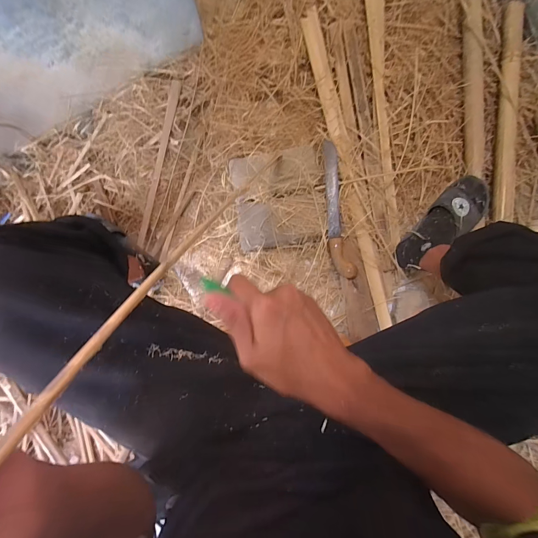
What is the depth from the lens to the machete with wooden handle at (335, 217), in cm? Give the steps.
Edges: (323, 141), (347, 279)
True size across the line of sight ≈ 32.8 cm
Size in pixels = √((347 - 323)² + (279 - 141)²) = 140 px
Focal length ≈ 310 px
Depth = focal length · true size / size in pixels = 310 · 32.8 / 140 = 72.6 cm
